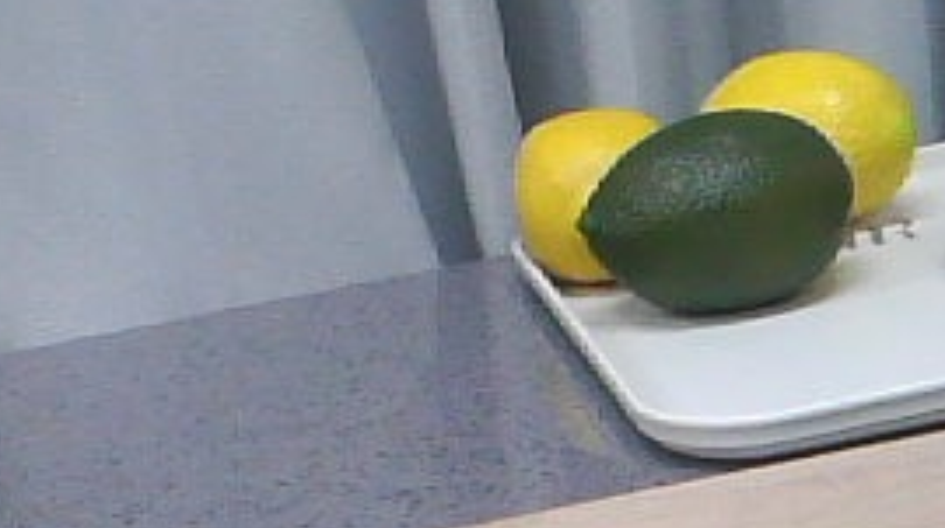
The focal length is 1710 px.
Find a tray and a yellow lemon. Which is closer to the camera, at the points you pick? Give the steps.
Tray: at (925, 326), depth ≈ 51.3 cm
Yellow lemon: at (568, 152), depth ≈ 59.1 cm
Compare the depths: 51.3 < 59.1
Answer: tray
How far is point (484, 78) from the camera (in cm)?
68.8
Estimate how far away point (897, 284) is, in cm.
55.4
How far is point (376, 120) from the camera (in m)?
0.68
